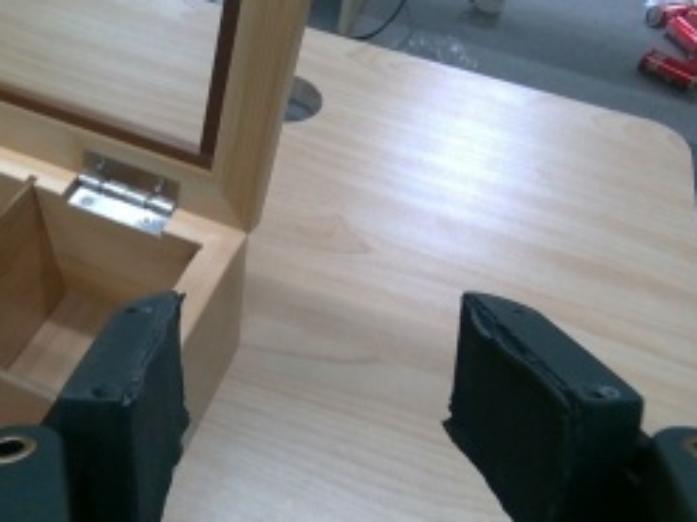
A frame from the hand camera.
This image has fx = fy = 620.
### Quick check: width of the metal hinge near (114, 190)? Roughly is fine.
The span of the metal hinge near (114, 190) from edge to edge is 2 centimeters.

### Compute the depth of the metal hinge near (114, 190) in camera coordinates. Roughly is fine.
The range from the camera to the metal hinge near (114, 190) is 22 centimeters.

